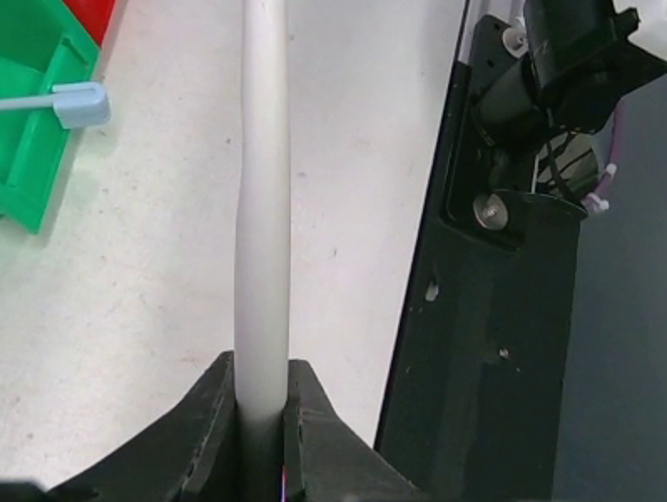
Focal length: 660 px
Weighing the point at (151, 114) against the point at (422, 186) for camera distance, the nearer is the point at (151, 114).
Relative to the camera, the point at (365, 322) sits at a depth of 17.1 inches.
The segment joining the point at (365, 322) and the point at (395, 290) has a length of 1.3 inches.
